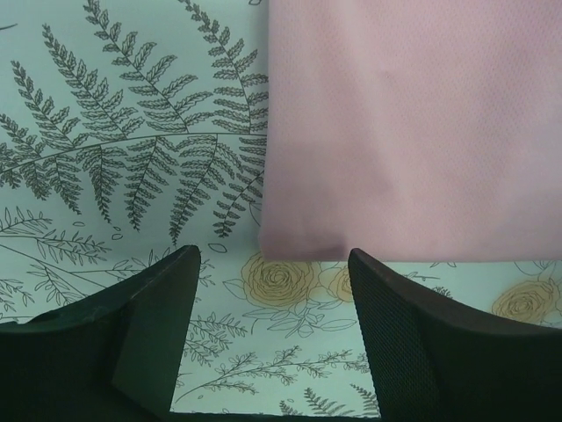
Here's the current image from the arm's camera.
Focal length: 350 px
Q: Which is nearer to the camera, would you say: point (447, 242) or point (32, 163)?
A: Point (32, 163).
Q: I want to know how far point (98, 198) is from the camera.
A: 14.8 centimetres.
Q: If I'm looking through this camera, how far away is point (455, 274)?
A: 18.4 centimetres.
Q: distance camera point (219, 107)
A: 13.4 centimetres.
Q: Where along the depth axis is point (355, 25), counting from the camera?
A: 12.4 centimetres.
